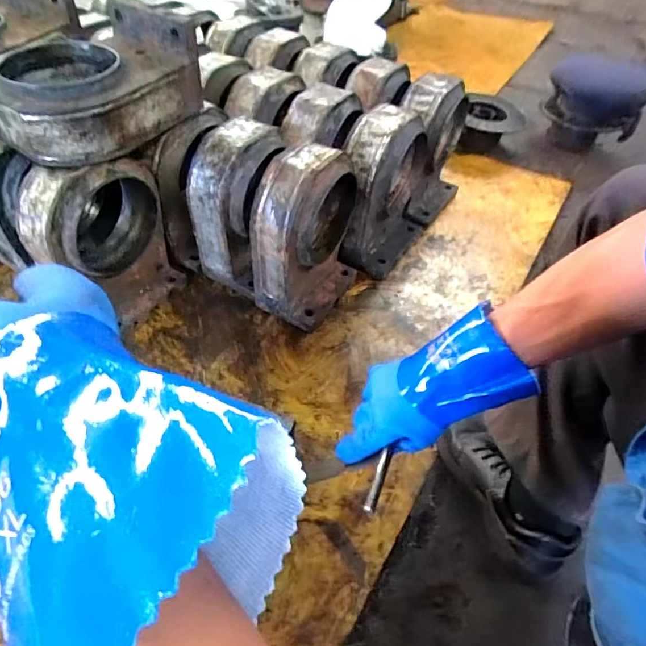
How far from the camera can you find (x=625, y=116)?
1503mm

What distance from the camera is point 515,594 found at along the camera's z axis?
63.8 centimetres

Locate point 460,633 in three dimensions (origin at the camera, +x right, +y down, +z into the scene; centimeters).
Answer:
(17.3, 39.4, 59.7)

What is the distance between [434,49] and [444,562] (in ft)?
8.200

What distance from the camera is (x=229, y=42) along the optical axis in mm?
1194

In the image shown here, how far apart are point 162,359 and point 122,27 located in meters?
0.610

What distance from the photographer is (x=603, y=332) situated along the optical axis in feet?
1.345

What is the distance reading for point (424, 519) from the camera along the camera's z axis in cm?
68.6

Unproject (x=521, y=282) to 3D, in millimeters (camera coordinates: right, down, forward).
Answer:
(446, -92, 1059)

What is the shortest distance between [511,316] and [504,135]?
4.283 feet

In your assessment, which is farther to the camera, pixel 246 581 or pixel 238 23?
pixel 238 23

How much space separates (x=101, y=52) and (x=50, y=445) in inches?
32.08

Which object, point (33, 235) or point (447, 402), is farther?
point (33, 235)

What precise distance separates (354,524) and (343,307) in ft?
1.422

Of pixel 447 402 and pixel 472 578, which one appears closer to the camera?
pixel 447 402

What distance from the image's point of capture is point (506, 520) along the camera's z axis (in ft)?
2.058

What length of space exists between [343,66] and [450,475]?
3.173ft

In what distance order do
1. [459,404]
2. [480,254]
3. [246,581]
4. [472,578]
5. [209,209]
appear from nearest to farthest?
[246,581], [459,404], [472,578], [209,209], [480,254]

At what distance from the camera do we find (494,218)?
1.259 m

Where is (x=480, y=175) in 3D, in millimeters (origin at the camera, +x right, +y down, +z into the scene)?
(482, -452, 1424)

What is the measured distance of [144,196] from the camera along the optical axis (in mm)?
833

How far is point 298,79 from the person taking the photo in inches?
39.63

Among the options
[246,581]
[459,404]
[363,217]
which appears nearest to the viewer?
[246,581]
